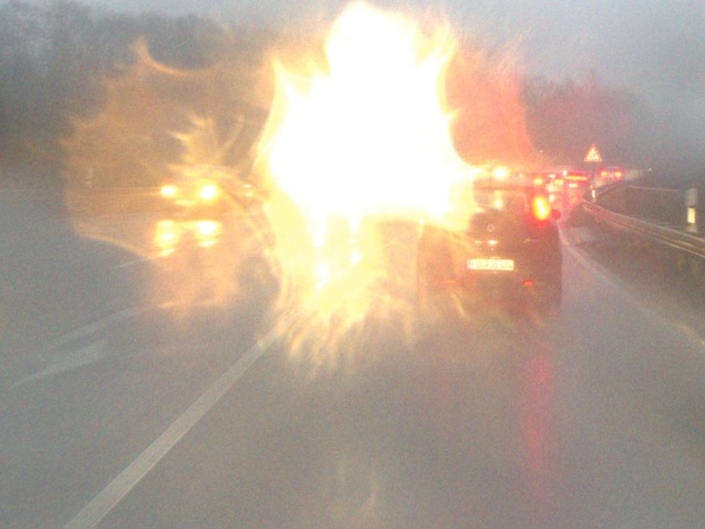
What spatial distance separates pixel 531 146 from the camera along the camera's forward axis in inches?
2361

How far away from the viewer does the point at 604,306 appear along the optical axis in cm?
1363

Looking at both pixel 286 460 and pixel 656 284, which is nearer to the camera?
pixel 286 460

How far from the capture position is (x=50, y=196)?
37.1 meters

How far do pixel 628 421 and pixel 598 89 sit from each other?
53043 mm

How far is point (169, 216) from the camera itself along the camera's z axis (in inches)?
1519

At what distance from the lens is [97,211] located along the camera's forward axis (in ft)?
128

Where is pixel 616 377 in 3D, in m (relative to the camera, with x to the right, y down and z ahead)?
(1.94, 0.79, 9.59)

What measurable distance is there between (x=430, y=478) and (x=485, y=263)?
7.07 m

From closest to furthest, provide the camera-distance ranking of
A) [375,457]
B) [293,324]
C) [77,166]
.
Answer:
1. [375,457]
2. [293,324]
3. [77,166]

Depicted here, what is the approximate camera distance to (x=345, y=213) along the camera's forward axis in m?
50.9

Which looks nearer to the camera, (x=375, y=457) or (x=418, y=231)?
(x=375, y=457)

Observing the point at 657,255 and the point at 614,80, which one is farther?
the point at 614,80

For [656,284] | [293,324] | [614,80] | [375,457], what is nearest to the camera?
[375,457]

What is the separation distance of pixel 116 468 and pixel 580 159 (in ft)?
179

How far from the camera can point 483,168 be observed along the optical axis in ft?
44.8

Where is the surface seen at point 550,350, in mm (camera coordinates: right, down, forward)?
(2043, 847, 13553)

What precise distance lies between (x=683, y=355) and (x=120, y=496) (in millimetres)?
12207

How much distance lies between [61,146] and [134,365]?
1131 inches

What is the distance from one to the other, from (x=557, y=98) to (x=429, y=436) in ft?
176

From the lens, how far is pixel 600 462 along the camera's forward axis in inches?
276

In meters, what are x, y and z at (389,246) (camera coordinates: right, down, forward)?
(0.39, -0.18, 13.69)

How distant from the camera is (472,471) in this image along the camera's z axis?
6691 millimetres
